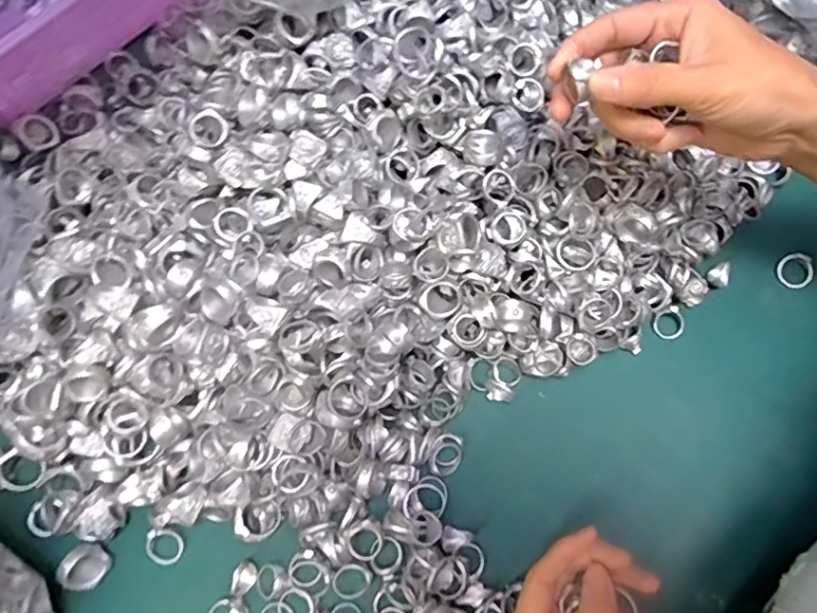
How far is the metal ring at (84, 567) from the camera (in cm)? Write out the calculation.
Edge pixels: (57, 567), (111, 567)
Actual span ≈ 3.3 cm
Apparent span = 111 - 57 = 54 px
Focal length ≈ 570 px
Distance from the camera = focal length · actual span / apparent span = 570 · 3.3 / 54 = 34.8 cm
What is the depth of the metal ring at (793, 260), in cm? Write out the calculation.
Edge pixels: (774, 271), (814, 271)
Actual span ≈ 2.9 cm
Apparent span = 814 - 774 = 40 px
Distance from the camera = focal length · actual span / apparent span = 570 · 2.9 / 40 = 41.3 cm
